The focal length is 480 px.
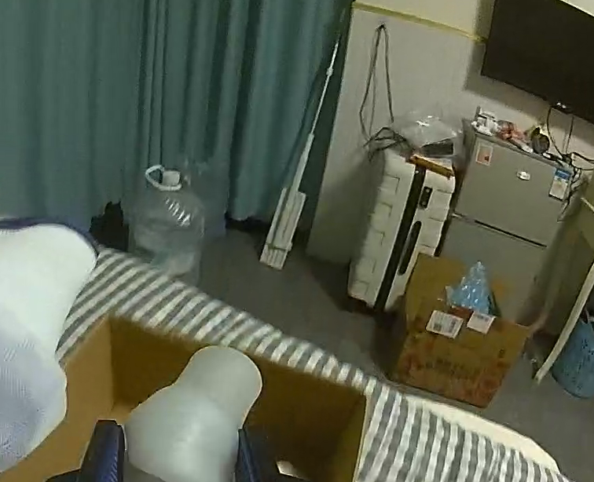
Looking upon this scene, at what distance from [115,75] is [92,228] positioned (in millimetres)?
693

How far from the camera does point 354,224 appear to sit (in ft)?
7.168

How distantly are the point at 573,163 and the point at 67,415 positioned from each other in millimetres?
2101

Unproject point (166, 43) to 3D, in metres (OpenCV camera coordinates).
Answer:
(-0.549, -0.930, 2.060)

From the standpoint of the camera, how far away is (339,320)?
6.092ft

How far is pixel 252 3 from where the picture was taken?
1.969 m

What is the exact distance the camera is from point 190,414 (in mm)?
112

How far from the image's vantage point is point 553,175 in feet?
5.143

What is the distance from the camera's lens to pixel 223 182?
226.0 centimetres

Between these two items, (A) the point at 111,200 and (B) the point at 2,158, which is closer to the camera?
(B) the point at 2,158

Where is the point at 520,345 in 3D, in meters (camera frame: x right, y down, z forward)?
(0.745, 0.303, 1.441)

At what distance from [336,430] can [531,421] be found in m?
1.545

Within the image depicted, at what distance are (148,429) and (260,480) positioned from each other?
0.112ft

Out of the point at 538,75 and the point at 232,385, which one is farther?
the point at 538,75

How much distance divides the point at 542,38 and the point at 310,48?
99.8 centimetres

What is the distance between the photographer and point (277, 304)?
1.870 meters

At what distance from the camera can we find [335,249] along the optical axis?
2.256 m

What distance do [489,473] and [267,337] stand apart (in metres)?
0.289

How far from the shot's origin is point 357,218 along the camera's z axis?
2176mm

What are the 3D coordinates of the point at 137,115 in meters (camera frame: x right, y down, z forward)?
(-0.731, -0.615, 2.173)

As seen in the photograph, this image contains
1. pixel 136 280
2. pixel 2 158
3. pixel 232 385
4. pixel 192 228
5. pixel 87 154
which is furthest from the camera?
pixel 87 154

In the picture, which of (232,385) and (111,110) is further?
(111,110)

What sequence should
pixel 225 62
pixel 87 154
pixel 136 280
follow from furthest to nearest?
pixel 225 62, pixel 87 154, pixel 136 280
